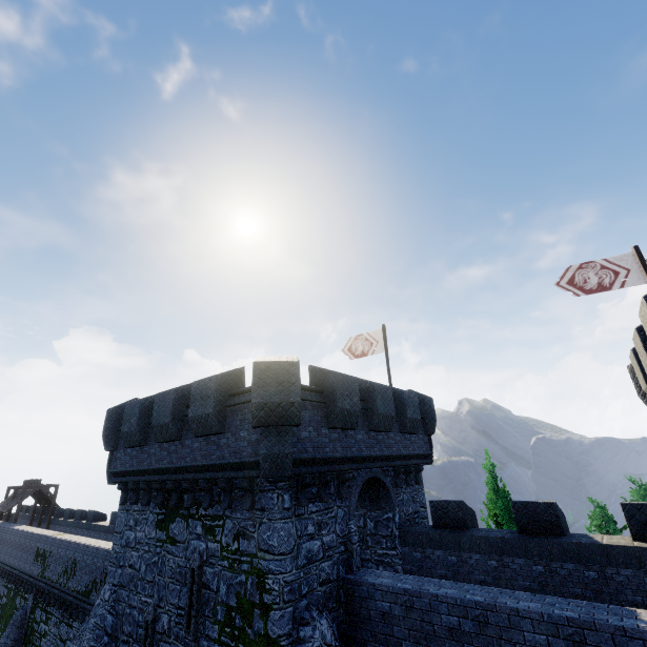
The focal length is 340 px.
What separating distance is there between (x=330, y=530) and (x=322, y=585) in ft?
4.44

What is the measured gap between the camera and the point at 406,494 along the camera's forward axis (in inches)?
575

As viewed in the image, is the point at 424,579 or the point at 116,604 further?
the point at 116,604

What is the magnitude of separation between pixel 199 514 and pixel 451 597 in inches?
305

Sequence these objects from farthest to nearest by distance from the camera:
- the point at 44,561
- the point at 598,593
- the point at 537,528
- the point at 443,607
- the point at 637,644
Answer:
the point at 44,561
the point at 537,528
the point at 598,593
the point at 443,607
the point at 637,644

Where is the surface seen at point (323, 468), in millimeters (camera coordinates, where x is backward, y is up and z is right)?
(-10404, -4555, -1)

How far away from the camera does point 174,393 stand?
12.3m

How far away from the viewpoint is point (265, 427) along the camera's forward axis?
9.45m

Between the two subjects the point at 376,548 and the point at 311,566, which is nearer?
the point at 311,566

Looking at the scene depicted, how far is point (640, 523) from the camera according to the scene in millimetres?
9603

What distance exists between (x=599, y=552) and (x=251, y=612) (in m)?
9.75

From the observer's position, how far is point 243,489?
9822 mm

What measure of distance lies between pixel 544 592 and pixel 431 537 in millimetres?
3508

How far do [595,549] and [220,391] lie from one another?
39.3ft

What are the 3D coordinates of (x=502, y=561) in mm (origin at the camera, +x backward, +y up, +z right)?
(-10862, -7765, 5776)

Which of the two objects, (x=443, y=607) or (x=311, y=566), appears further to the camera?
(x=311, y=566)

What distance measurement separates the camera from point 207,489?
10.8 metres

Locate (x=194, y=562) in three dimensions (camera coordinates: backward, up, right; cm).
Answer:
(-1043, -742, -398)

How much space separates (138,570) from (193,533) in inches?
139

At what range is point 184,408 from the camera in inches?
490

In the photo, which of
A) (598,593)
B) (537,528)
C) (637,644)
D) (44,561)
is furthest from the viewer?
(44,561)

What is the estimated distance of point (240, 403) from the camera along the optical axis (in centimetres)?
1044

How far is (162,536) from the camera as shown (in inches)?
472
